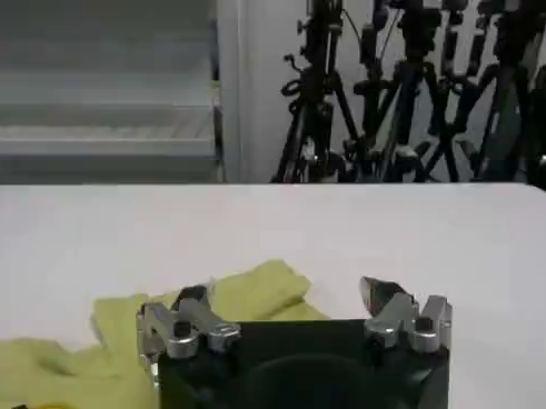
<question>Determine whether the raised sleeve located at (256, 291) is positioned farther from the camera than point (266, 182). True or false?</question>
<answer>False.</answer>
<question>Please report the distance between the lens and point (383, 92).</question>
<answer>1.036 metres.</answer>
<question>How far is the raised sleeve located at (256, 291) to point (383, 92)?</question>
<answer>0.907 metres.</answer>
